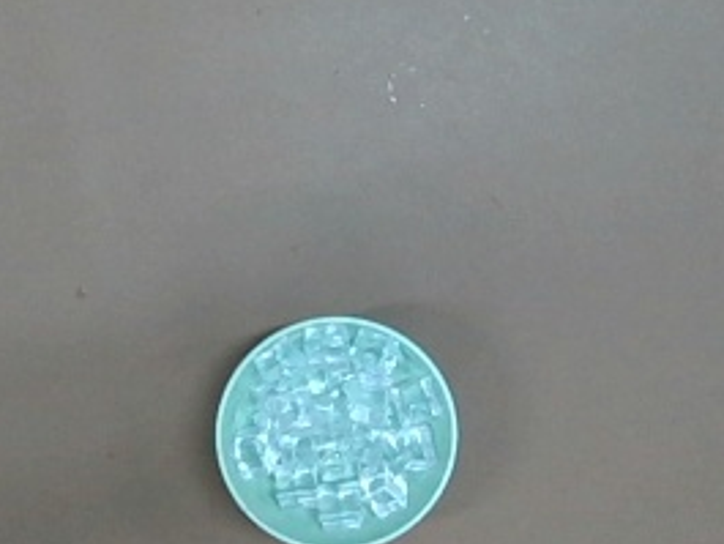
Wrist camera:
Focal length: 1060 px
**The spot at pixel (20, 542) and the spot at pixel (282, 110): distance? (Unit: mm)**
approx 307 mm

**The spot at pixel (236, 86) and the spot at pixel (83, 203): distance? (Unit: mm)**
approx 113 mm

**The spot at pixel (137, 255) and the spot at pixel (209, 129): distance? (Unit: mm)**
approx 85 mm

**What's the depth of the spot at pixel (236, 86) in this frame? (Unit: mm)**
The spot at pixel (236, 86) sits about 614 mm away.

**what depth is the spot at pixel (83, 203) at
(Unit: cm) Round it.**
Close to 61 cm.

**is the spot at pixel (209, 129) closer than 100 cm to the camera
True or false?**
true

